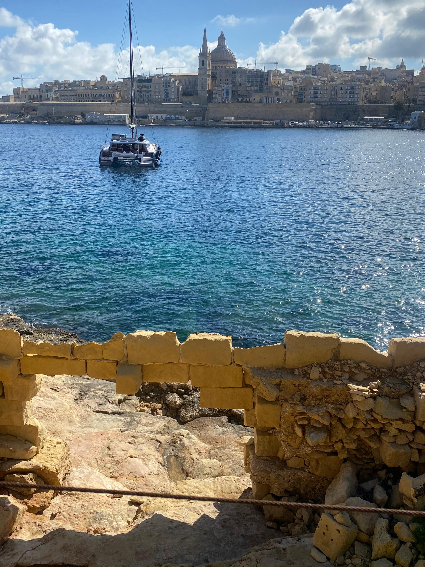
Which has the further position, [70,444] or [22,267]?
[22,267]

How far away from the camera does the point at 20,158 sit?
193ft

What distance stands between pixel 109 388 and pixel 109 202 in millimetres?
25188

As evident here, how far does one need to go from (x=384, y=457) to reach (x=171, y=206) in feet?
93.3

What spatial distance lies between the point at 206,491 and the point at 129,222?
75.1 ft

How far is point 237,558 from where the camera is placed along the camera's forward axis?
202 inches

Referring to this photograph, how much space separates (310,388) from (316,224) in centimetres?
2253

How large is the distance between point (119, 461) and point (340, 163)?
54252mm

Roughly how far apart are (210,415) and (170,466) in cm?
266

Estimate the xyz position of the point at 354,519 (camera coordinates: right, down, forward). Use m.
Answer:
(1.27, 2.10, 4.68)

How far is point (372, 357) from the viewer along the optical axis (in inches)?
217

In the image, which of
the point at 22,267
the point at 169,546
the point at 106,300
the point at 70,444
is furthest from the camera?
the point at 22,267

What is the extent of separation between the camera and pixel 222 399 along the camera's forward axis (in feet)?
19.2

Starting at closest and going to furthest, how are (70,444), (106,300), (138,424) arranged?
(70,444) < (138,424) < (106,300)

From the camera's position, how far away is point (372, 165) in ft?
181

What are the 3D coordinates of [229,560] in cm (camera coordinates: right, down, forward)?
(17, 267, 503)

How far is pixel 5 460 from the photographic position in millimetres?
6081

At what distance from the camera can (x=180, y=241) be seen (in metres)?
23.4

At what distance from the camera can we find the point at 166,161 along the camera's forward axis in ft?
197

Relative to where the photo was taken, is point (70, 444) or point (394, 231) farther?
point (394, 231)

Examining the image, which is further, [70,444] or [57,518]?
[70,444]

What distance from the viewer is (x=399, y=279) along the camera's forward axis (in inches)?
732

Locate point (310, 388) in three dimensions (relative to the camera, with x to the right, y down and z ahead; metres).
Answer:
(1.02, 1.09, 5.48)
